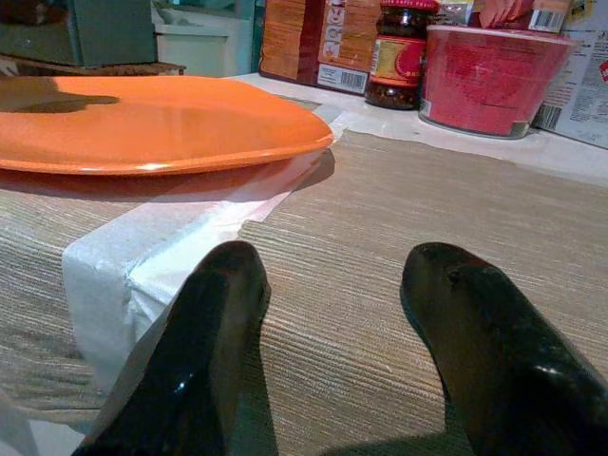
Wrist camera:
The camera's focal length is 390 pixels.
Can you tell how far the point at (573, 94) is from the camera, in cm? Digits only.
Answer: 38
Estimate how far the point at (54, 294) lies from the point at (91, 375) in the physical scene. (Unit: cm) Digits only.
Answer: 3
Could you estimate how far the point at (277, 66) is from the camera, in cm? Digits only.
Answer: 52
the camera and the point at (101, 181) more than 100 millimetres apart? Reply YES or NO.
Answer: YES
